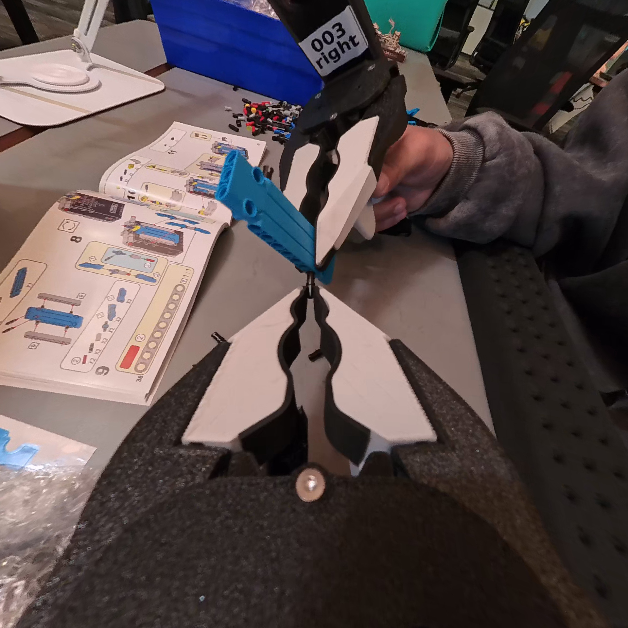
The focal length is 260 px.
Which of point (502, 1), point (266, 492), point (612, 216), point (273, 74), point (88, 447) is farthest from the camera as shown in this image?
point (502, 1)

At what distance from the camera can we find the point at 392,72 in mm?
178

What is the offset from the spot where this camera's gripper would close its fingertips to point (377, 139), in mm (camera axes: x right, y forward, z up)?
(37, 1, 88)

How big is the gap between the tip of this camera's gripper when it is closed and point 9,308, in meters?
0.20

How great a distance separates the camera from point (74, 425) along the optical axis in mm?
152

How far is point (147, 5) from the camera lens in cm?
58.6

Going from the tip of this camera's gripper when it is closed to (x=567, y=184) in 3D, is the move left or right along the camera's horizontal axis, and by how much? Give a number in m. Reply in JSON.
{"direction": "right", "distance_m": 0.268}

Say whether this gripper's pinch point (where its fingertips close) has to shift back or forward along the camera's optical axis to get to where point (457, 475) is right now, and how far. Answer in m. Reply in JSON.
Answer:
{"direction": "back", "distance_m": 0.096}

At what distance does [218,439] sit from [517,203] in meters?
0.36

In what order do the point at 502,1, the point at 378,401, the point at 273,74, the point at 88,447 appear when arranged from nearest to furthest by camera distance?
1. the point at 378,401
2. the point at 88,447
3. the point at 273,74
4. the point at 502,1

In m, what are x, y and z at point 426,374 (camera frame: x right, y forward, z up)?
(0.035, 0.082, -0.019)

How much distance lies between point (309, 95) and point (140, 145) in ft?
1.03

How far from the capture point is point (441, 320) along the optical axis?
261mm

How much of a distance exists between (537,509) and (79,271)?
13.91 inches

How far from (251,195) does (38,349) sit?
0.17 meters

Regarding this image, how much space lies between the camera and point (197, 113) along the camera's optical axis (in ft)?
1.29

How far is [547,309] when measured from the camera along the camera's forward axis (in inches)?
10.66

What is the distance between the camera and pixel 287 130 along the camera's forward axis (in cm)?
41.9

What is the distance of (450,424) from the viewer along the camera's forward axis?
0.07 m

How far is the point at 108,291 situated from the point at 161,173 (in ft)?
0.50

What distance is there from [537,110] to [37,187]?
1.51 meters

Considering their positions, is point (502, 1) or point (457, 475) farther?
point (502, 1)

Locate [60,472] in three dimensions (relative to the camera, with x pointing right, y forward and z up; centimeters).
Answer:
(-12.1, 12.5, -7.5)

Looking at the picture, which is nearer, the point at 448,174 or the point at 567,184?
the point at 448,174

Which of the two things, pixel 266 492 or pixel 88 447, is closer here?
pixel 266 492

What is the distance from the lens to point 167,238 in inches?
8.73

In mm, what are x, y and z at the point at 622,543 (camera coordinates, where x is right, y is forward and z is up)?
(185, 158, -138)
